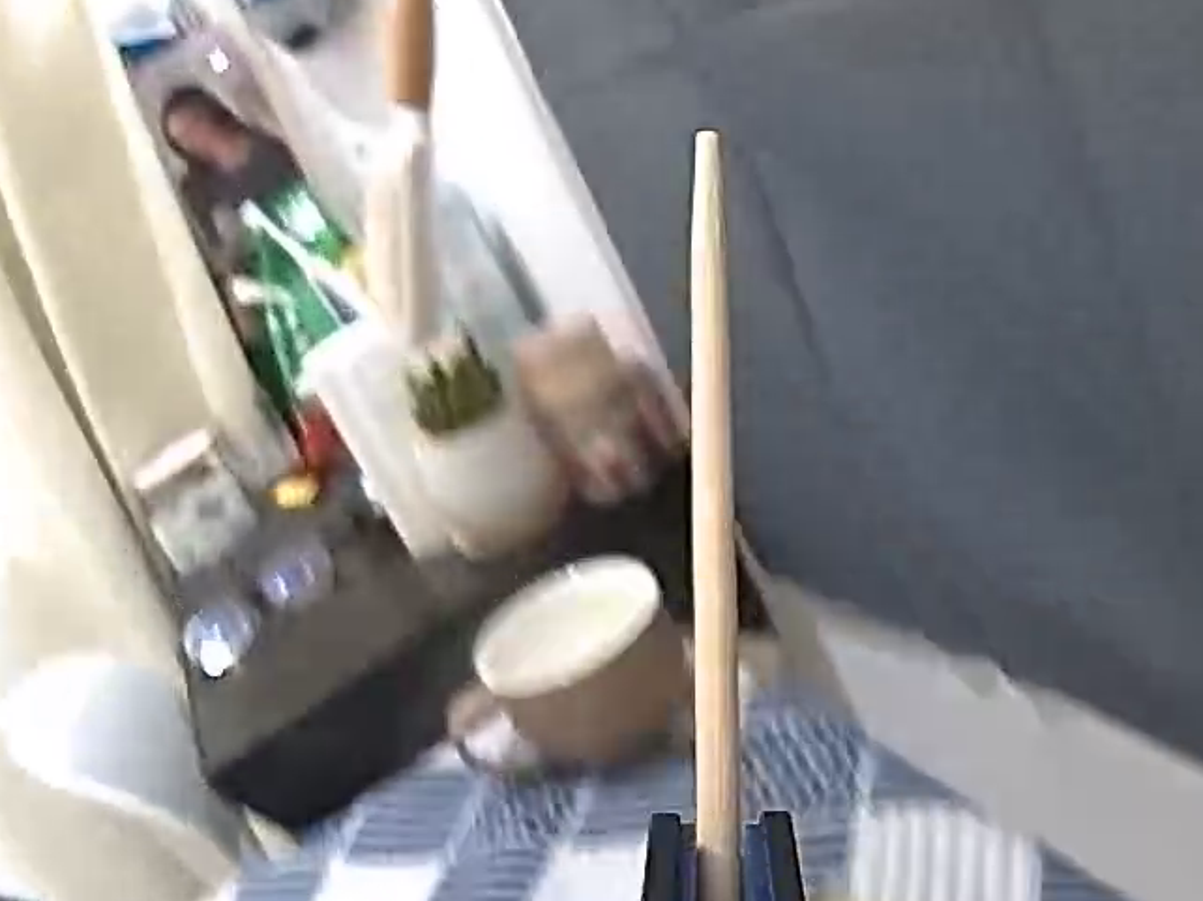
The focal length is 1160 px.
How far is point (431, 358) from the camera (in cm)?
69.0
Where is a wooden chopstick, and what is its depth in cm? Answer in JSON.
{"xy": [722, 812], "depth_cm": 12.5}
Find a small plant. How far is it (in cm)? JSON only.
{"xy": [452, 390], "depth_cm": 68.6}
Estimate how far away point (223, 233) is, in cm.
114.8
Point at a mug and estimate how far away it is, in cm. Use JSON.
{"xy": [578, 660], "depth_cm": 55.0}
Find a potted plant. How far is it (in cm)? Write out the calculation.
Pixel: (493, 482)
Opposite edges: (422, 475), (527, 416)
Size in pixels = √((527 - 422)² + (475 - 416)²) = 120 px
Actual size ≈ 7.4 cm
Distance = focal length · actual size / size in pixels = 1160 · 7.4 / 120 = 71.5 cm
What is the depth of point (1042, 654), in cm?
47.2
